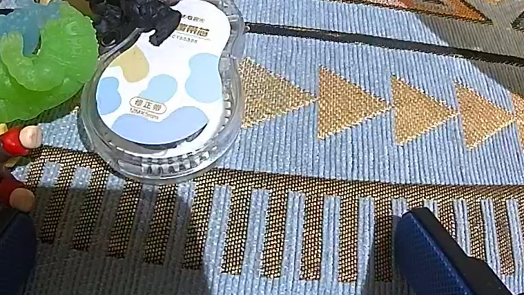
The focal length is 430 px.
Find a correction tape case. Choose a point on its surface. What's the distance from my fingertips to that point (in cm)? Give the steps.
Where the fingertips would meet: at (217, 208), depth ≈ 12.9 cm
Correction tape case: at (160, 111), depth ≈ 11.7 cm
Forward = object depth − fingertip depth = 11.7 − 12.9 = -1.2 cm
Right of the fingertips ≈ -1.6 cm
Down from the fingertips ≈ -3.1 cm
Total distance = √(forward² + right² + down²) = √((-1.2)² + (-1.6)² + (-3.1)²) = 3.7 cm
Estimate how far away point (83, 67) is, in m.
0.12
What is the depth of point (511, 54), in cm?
14.9
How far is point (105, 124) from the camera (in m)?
0.12
